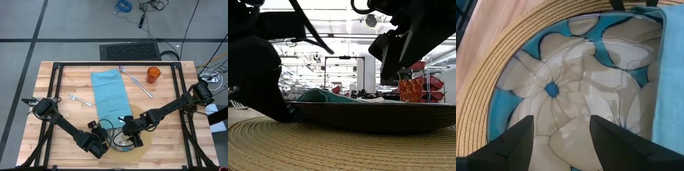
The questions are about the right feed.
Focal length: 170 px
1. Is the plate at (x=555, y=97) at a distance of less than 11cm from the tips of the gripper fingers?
Yes.
